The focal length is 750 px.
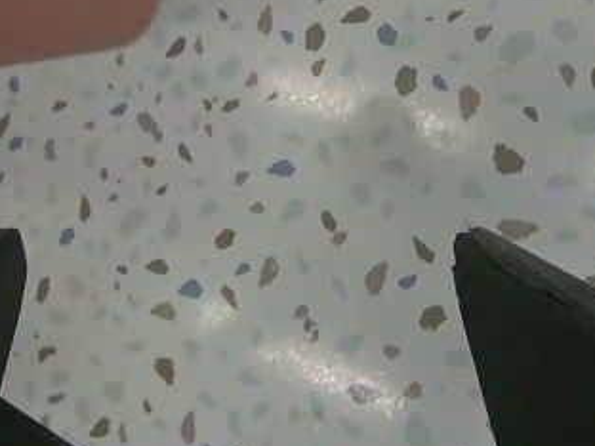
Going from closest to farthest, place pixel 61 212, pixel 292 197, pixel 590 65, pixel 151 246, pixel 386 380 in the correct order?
1. pixel 590 65
2. pixel 386 380
3. pixel 292 197
4. pixel 151 246
5. pixel 61 212

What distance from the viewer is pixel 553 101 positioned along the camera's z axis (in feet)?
1.360

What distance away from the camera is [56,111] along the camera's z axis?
58.0cm

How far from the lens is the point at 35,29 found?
274mm

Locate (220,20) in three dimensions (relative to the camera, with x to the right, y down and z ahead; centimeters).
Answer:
(-5.5, -14.3, 51.8)

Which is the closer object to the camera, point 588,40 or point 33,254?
point 588,40

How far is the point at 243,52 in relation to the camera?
50.7cm

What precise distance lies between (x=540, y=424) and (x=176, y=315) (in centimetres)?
41.8

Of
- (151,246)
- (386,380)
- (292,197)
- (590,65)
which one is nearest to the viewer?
(590,65)

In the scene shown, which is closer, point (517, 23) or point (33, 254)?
point (517, 23)

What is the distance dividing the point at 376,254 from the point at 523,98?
122mm

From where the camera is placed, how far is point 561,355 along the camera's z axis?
103 mm

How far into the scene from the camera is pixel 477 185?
0.429m

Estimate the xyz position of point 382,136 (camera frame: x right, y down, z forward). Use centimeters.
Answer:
(5.1, -5.3, 45.7)

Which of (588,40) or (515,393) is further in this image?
(588,40)

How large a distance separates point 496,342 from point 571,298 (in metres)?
0.024

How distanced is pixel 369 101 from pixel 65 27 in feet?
0.726

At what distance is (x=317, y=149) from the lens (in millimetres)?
475

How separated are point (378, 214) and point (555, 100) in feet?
0.388

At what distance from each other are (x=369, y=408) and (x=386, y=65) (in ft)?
0.668

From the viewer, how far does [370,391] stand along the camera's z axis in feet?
1.464

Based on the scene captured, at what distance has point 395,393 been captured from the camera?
440mm

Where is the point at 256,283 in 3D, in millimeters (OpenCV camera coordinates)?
(-27, 38, 486)
